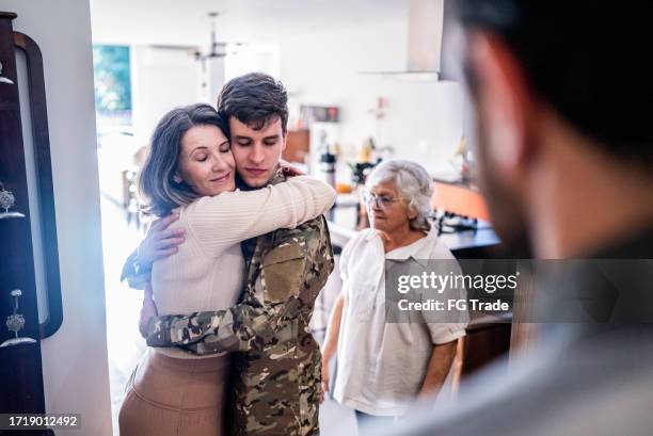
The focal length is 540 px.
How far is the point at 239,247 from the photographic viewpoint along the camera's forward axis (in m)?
1.17

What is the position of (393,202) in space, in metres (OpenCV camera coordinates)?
(0.22, -0.05, 1.79)

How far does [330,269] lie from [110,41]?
27.1 ft

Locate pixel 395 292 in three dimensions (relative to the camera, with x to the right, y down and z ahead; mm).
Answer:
(216, 234, 1692)

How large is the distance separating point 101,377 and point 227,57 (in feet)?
16.3

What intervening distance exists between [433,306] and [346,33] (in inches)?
220

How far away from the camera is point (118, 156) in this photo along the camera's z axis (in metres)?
2.10

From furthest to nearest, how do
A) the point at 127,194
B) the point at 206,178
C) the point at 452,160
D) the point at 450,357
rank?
the point at 452,160
the point at 127,194
the point at 450,357
the point at 206,178

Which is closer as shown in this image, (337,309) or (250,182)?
(250,182)

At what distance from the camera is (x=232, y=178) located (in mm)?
1147

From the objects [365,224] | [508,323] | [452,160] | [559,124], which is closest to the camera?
[559,124]

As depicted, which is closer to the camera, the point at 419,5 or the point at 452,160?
the point at 419,5

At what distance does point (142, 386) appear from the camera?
3.84 ft

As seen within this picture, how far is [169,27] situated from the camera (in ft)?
20.8

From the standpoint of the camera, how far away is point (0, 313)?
1.42 metres

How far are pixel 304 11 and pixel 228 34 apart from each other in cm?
252

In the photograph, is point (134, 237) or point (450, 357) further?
point (134, 237)

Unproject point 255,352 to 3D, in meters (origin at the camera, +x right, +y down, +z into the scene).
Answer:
(-0.15, 0.28, 1.11)

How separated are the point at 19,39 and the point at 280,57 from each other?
6.95 metres

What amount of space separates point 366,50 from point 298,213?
5541 mm

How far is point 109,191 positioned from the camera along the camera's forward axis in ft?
21.7

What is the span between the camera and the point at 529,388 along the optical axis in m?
0.29

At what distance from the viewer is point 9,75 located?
1348 mm
